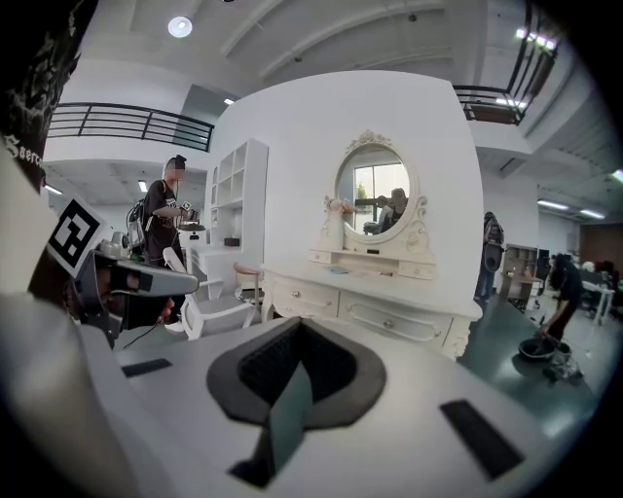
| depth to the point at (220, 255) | 1119 mm. |
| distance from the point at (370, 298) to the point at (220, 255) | 1150 mm. |
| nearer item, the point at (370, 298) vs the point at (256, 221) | The point at (370, 298). |
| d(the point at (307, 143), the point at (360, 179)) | 582 mm. |
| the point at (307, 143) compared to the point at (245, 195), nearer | The point at (307, 143). |
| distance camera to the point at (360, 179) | 854 mm. |
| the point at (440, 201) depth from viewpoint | 581 mm. |
